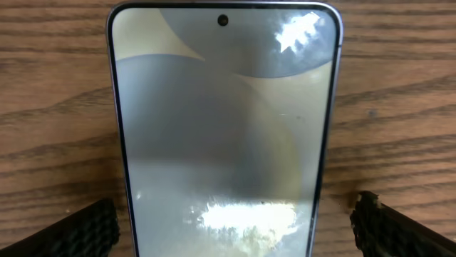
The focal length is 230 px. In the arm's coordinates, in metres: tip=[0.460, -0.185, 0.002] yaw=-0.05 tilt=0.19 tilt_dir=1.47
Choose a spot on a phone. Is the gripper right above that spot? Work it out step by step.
Phone: pixel (224, 65)
Going straight down, the gripper lands at: (226, 209)
Offset right in the picture ≈ -0.001 m
Offset up in the picture ≈ 0.058 m
Picture right, in the arm's axes = (cos(yaw), sin(yaw)) = (cos(-0.05), sin(-0.05)) = (0.999, -0.050)
Picture up, in the arm's axes = (-sin(yaw), cos(yaw)) = (0.050, 0.999)
Move = offset right * picture right + offset up * picture up = -0.001 * (0.999, -0.050) + 0.058 * (0.050, 0.999) = (0.002, 0.058) m
Goal = tip + move = (0.460, -0.185) + (0.002, 0.058) = (0.462, -0.127) m
Distance to move = sqrt(0.002^2 + 0.058^2) = 0.058 m
Lined up (within 0.02 m)? 0.058 >= 0.02, so no
